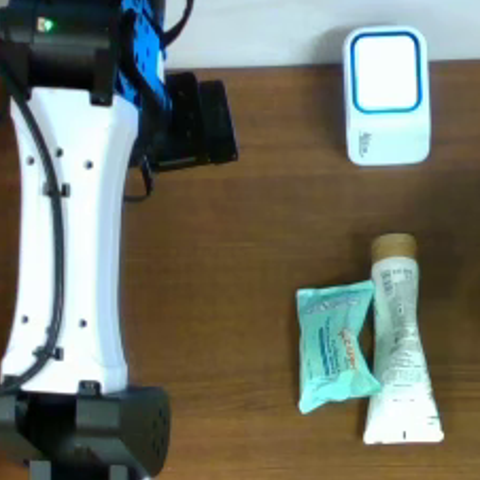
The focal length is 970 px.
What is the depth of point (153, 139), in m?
0.709
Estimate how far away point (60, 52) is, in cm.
56.0
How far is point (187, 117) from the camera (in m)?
0.744
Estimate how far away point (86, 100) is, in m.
0.561
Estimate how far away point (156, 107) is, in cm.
67.3
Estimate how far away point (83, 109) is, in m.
0.561
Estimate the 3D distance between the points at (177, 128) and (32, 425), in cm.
25.6
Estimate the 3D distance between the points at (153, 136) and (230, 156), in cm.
7.4
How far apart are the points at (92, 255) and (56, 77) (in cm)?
10.4
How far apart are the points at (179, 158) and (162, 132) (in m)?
0.032
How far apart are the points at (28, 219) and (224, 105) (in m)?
0.245
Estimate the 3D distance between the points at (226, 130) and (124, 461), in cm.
28.8
